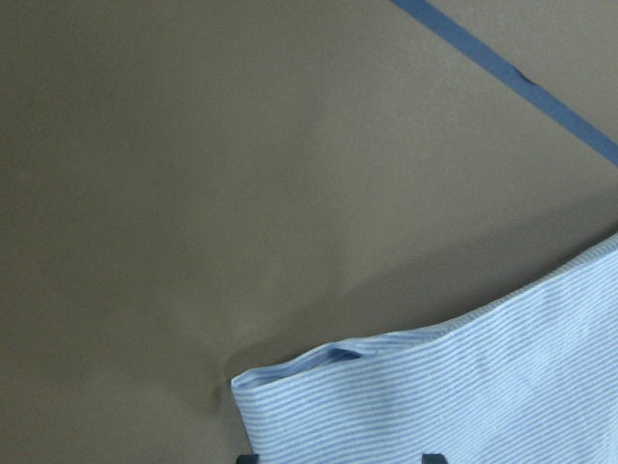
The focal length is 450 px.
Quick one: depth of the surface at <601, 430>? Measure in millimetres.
209 millimetres
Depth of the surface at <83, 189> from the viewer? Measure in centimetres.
15.7 centimetres
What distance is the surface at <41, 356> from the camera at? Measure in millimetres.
155 millimetres
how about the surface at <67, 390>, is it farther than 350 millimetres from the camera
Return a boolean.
false
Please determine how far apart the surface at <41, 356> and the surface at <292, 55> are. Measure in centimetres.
14.3 centimetres
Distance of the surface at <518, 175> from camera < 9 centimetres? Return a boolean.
false
